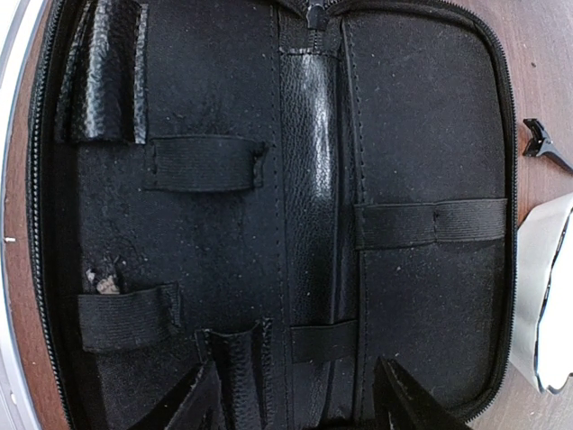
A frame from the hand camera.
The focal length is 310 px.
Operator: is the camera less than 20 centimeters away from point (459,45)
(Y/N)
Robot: Y
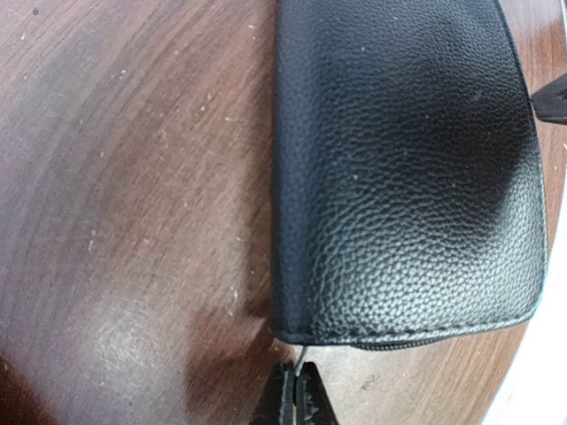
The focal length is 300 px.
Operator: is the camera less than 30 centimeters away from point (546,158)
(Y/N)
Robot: Y
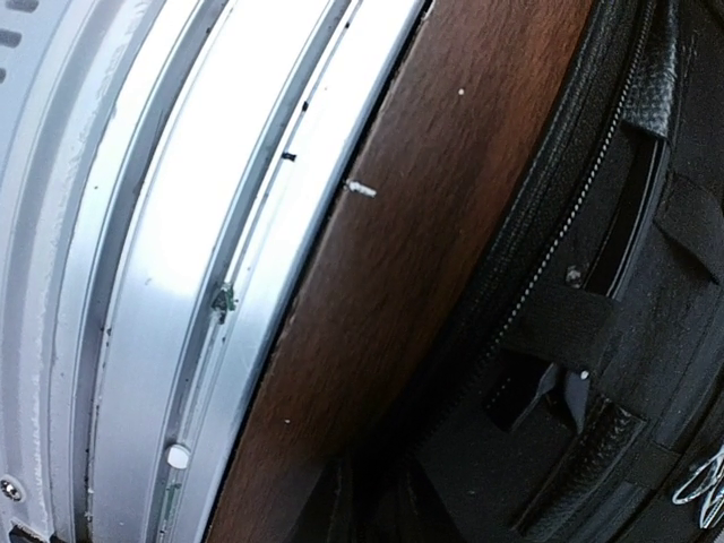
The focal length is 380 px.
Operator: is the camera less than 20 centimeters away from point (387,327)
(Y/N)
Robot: Y
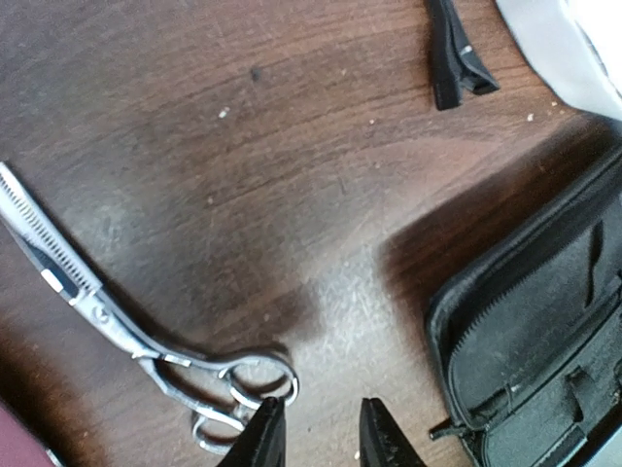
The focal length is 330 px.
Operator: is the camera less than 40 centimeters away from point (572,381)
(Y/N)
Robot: Y
